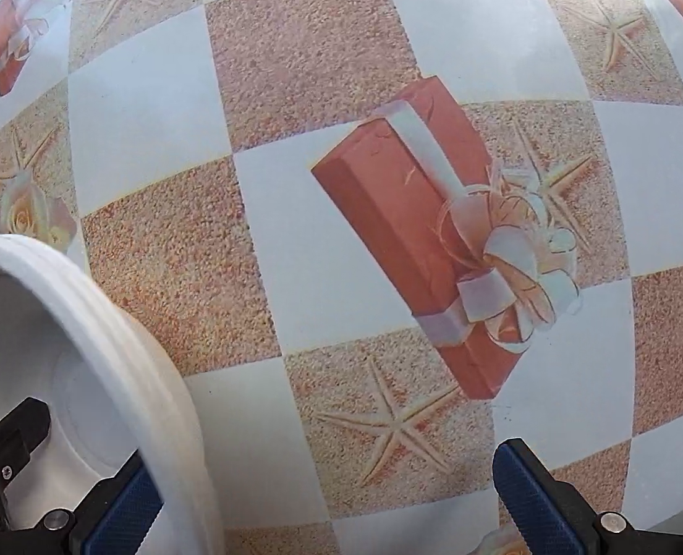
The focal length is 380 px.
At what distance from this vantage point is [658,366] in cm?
10.7

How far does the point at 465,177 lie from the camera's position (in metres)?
0.107

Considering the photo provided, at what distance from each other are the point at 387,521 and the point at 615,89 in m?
0.179

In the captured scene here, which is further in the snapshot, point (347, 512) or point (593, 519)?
point (347, 512)

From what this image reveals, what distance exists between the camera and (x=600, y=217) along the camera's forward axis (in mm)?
105

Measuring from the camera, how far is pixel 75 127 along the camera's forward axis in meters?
0.110

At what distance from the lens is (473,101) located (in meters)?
0.104

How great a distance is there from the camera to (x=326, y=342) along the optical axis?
112 millimetres

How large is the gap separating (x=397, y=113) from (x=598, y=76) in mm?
78

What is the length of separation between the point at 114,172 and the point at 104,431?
0.325ft

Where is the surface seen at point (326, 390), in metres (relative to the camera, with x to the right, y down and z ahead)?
(-0.005, 0.035, 0.114)

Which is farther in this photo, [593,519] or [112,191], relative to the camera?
[112,191]

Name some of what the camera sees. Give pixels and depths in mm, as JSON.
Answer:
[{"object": "bowl", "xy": [38, 340], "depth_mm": 116}]

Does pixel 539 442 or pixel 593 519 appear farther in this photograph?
pixel 539 442

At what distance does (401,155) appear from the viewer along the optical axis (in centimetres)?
10.8

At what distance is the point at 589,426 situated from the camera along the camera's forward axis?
0.110 metres

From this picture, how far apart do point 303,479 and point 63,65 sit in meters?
0.188

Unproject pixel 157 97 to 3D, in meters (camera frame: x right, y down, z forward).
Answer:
(-0.060, -0.063, 0.108)
